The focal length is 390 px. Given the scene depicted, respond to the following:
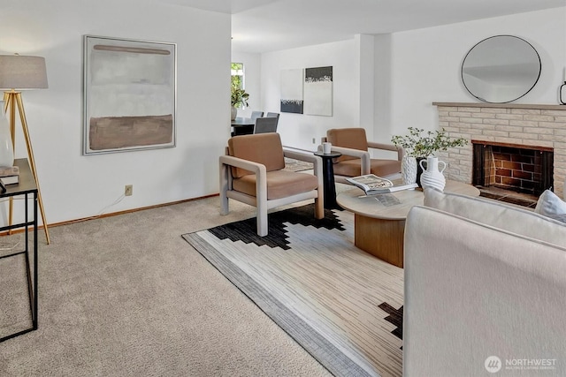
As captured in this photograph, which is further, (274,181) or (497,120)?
(497,120)

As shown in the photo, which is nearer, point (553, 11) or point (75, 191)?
point (75, 191)

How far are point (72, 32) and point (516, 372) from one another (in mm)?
3905

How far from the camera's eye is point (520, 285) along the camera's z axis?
3.37 ft

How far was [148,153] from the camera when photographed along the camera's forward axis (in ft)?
13.3

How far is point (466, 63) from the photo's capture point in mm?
5074

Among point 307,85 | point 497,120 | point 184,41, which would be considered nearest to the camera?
point 184,41

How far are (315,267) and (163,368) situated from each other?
1.26 meters

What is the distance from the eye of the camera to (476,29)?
195 inches

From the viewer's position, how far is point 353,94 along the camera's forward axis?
6.92m

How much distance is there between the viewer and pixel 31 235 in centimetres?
338

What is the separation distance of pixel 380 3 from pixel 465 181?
260cm

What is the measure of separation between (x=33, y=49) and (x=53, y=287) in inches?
81.7

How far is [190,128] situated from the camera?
430 centimetres

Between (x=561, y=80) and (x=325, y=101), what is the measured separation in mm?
3944

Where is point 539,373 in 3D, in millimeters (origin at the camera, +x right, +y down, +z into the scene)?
(654, 472, 1003)

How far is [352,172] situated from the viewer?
420 centimetres

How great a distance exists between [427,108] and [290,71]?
11.4 feet

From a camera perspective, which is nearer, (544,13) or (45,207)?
(45,207)

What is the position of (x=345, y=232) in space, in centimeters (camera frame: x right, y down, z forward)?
(53, 38, 335)

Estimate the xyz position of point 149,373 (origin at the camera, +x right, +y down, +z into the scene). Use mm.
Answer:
(-557, 773, 1644)

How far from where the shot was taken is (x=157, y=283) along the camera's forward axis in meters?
2.45

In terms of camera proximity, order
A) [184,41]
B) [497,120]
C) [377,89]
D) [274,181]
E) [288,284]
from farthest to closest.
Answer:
[377,89], [497,120], [184,41], [274,181], [288,284]
